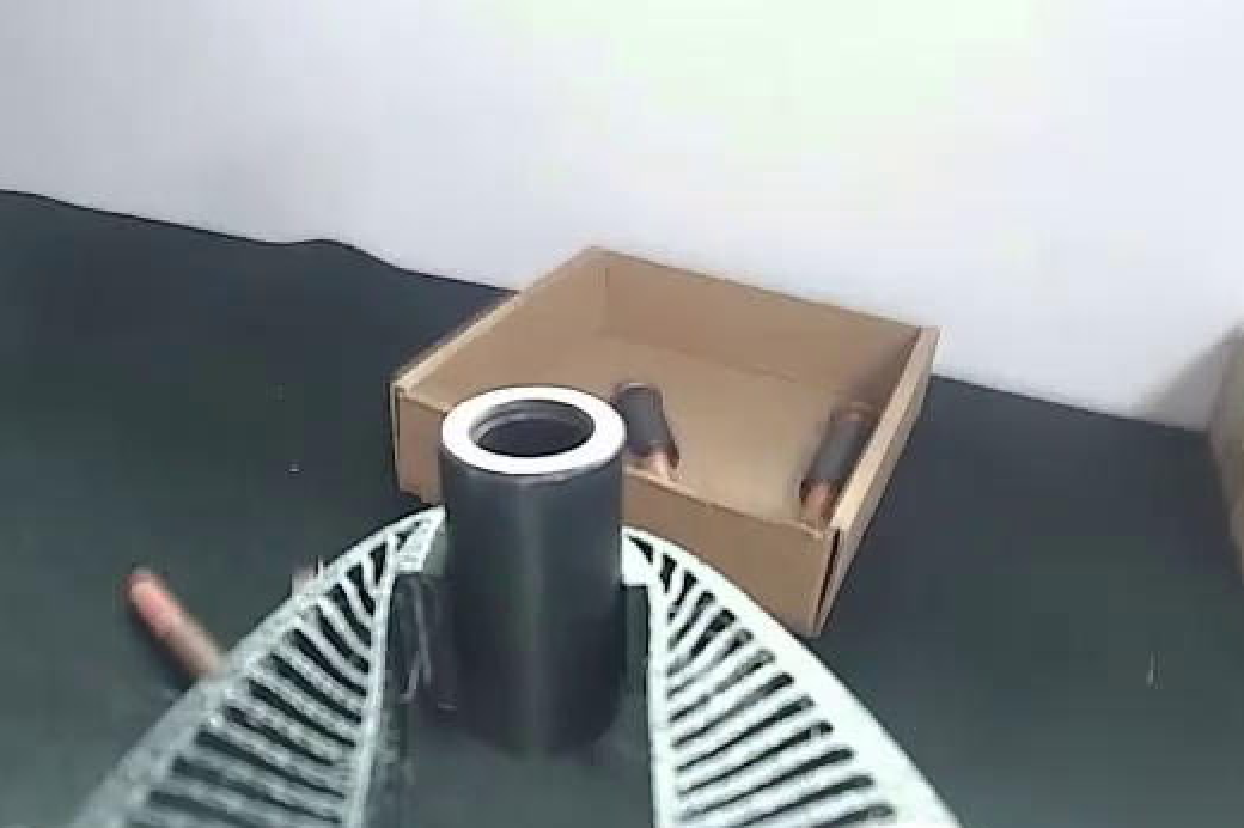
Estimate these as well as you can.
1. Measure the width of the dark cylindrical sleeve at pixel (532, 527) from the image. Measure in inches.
Best guess: 0.8 inches.
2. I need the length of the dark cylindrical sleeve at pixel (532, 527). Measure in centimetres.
around 4.2 centimetres
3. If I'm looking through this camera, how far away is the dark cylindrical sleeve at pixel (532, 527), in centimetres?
It's 11.3 centimetres away.
